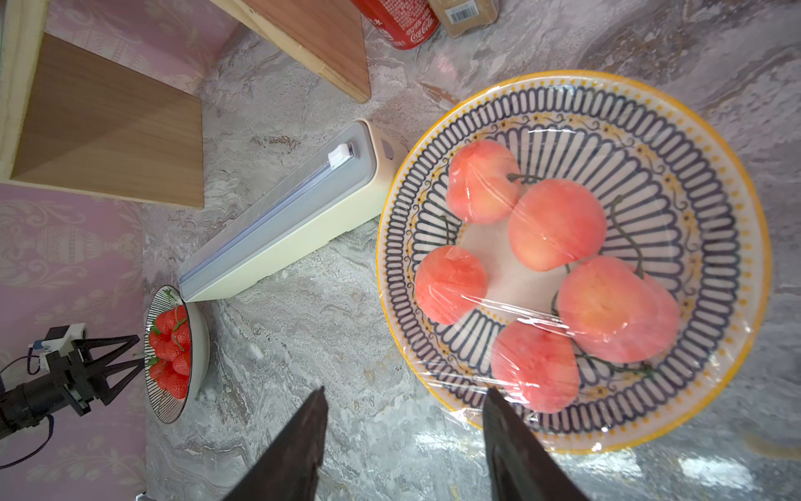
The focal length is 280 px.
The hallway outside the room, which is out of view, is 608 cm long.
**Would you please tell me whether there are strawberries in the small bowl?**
Yes, there are.

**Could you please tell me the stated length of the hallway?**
608 cm

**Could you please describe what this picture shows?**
A camera on a gripper looks down at a marbled surface with a large patterned dish of peach-like fruit under clear film, a smaller bowl of strawberries, a long pale box, wooden pieces and another robot gripper at the left.

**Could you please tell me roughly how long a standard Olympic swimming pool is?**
50 metres

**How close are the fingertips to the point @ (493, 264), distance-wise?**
approx 13.9 cm

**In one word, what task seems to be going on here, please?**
Wrapping

